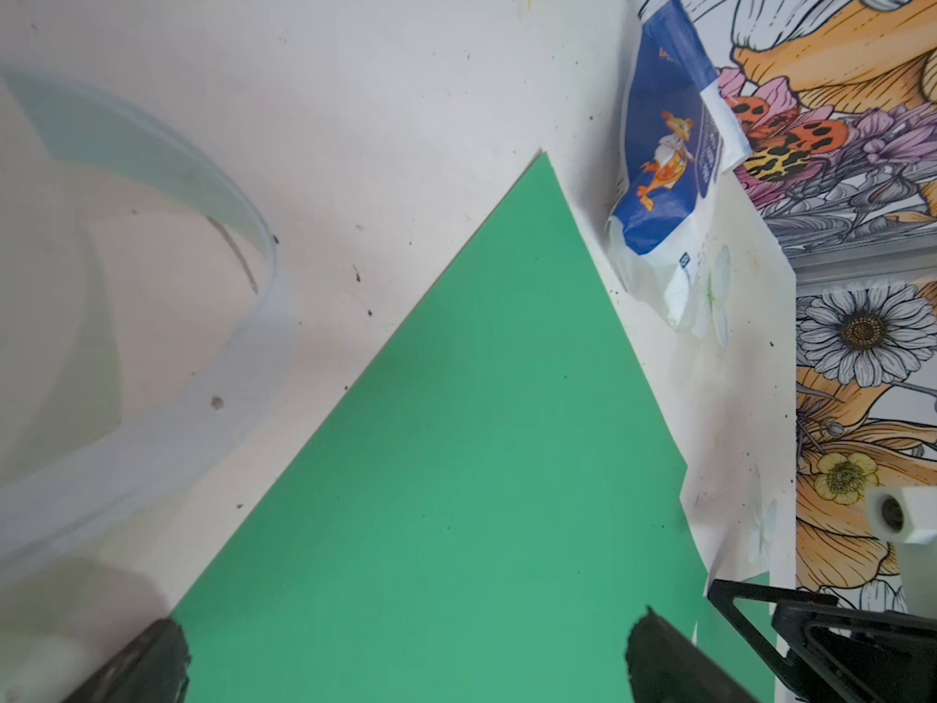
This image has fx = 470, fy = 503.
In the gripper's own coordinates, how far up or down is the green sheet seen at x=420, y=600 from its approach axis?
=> The gripper should go 0.031 meters down.
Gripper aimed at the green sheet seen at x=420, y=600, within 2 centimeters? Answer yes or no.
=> No.
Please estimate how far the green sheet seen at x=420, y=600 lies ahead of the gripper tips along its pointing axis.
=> Close to 0.037 meters.
